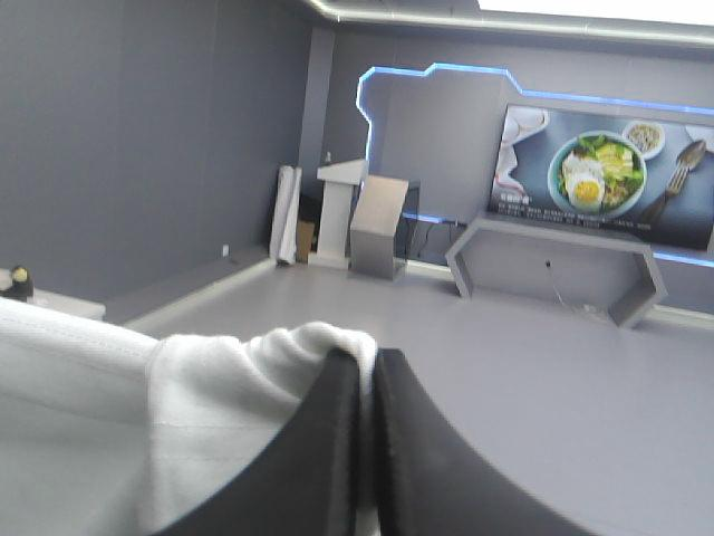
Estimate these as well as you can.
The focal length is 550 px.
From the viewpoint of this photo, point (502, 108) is 16.7 feet away.
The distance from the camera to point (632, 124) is 15.8 feet.
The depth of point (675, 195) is 15.8 feet.
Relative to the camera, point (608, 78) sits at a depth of 15.6 feet.
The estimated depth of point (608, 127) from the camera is 15.9 feet.
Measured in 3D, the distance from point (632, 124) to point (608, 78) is 1.5 feet.
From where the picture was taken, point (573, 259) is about 15.8 feet away.
